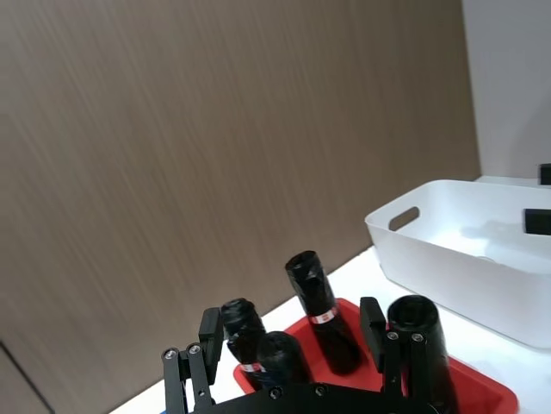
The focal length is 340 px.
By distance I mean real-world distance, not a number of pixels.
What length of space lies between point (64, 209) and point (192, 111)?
22.1 centimetres

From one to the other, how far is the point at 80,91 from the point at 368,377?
52.0cm

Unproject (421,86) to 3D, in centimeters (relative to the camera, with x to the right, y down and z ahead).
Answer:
(29.9, -24.0, 69.8)

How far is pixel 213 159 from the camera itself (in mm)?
532

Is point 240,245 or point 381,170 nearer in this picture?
point 240,245

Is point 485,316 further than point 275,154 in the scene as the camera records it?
No

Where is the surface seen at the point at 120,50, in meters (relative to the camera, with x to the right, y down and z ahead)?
(-0.212, -0.206, 0.454)

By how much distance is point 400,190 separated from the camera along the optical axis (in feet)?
2.387

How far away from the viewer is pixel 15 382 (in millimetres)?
432

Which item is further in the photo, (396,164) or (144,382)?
(396,164)

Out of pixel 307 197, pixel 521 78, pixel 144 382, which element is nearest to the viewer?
pixel 144 382

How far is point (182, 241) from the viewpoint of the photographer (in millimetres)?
523

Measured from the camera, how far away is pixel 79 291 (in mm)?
461

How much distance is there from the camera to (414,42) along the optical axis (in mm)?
670

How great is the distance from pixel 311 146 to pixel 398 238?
0.221 m

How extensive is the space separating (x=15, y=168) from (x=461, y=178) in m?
0.860

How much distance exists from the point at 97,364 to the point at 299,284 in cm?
32.0

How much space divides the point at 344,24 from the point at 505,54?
1.163ft

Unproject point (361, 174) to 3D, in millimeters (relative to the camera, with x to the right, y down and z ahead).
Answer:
(166, -56, 670)

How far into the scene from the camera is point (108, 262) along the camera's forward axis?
47.6cm

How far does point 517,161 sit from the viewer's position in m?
0.747

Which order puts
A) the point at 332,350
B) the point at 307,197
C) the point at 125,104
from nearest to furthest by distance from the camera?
the point at 332,350
the point at 125,104
the point at 307,197

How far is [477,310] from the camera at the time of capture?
17.02 inches
